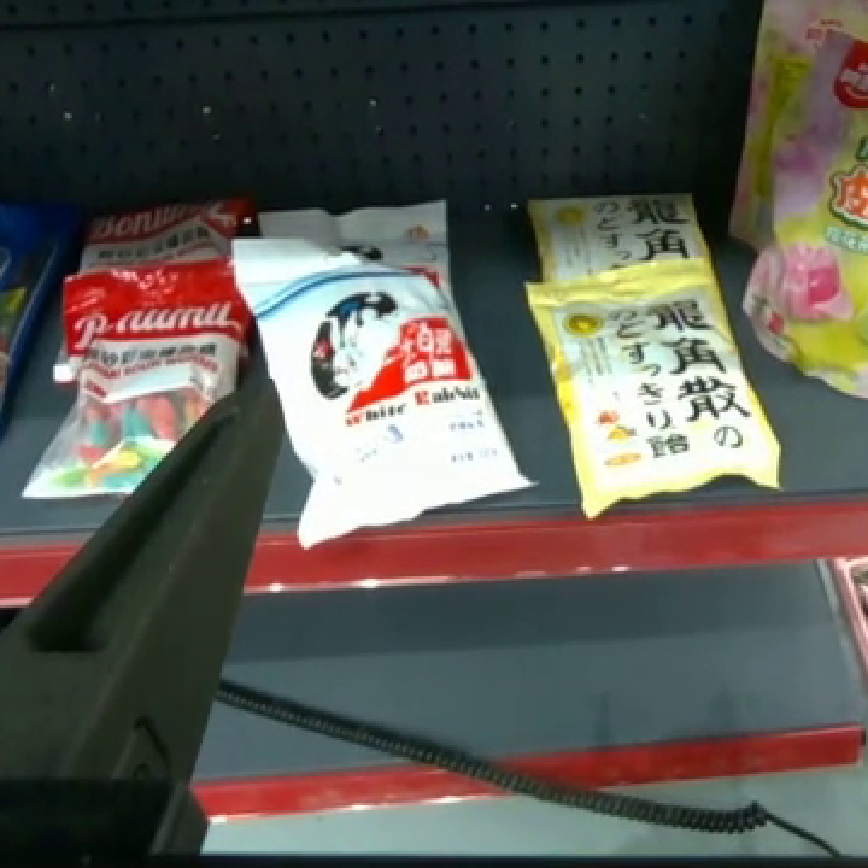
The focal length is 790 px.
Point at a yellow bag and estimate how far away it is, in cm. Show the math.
Location: (657, 396)
Edge pixels: (562, 409), (739, 362)
Size in the image = sqrt((739 - 562)^2 + (409 - 362)^2) = 183 px
Actual size ≈ 11.9 cm
Distance from the camera = focal length * actual size / size in the image = 790 * 11.9 / 183 = 51.4 cm
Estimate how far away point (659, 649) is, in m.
0.78
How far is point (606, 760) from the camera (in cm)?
72.8
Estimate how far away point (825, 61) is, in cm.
45.5
